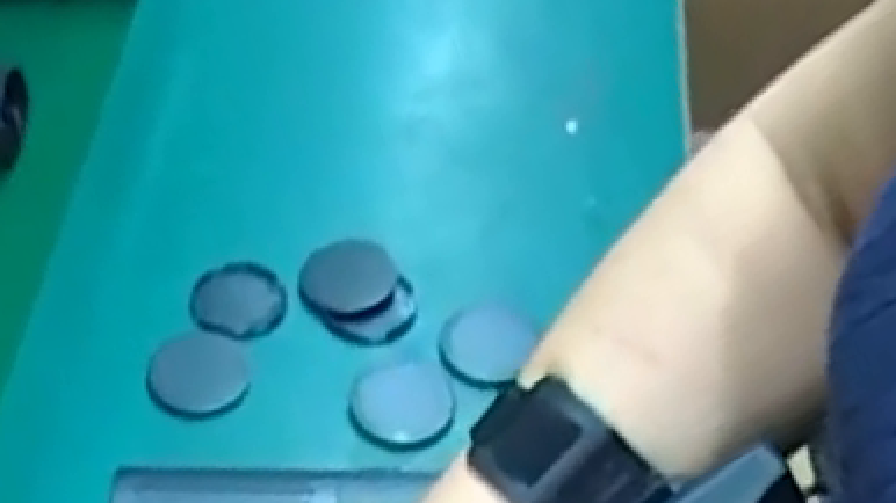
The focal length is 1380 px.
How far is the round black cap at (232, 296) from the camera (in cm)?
72.3
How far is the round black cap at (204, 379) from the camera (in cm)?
68.7
